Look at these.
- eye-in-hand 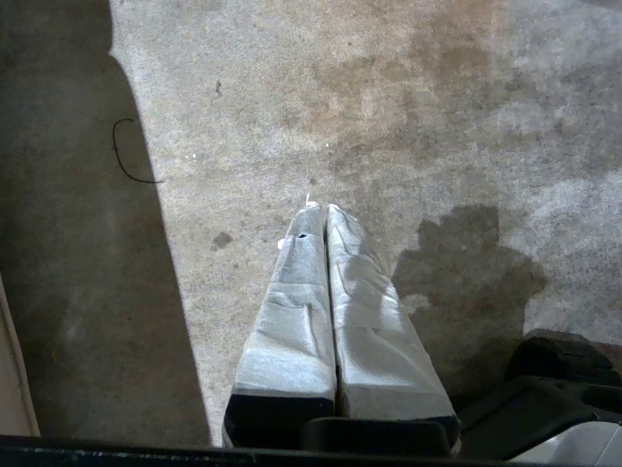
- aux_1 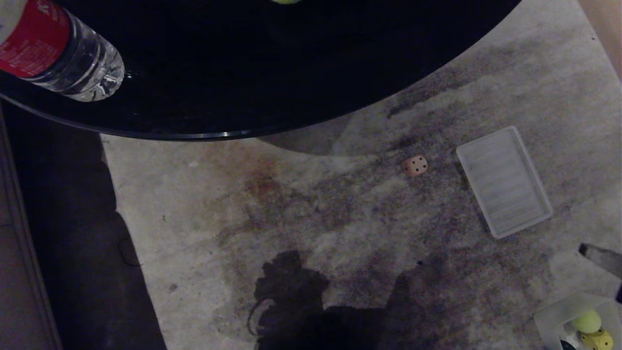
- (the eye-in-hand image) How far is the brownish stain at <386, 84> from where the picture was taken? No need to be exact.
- 53 centimeters from the camera.
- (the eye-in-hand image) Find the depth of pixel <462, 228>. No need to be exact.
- Its depth is about 55 centimeters.
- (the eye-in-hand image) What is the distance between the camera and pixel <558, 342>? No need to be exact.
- Roughly 52 centimeters.
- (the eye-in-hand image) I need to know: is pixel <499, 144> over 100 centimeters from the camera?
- no
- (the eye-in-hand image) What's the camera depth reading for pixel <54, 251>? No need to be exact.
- About 52 centimeters.
